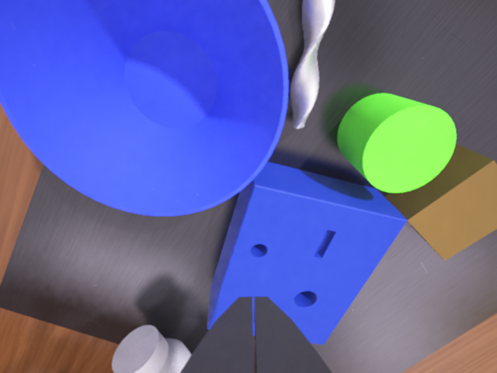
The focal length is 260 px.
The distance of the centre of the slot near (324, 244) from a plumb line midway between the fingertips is 3.5 centimeters.
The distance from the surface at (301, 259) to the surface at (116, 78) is 11.1 centimeters.
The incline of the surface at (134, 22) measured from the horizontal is 55°.
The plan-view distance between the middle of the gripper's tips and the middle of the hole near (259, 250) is 0.6 centimeters.
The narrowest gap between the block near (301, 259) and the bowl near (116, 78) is 0.8 centimeters.
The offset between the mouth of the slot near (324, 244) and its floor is 0.3 centimeters.
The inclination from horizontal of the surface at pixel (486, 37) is 0°.
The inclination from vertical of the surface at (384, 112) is 0°.
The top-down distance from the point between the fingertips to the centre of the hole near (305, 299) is 4.2 centimeters.
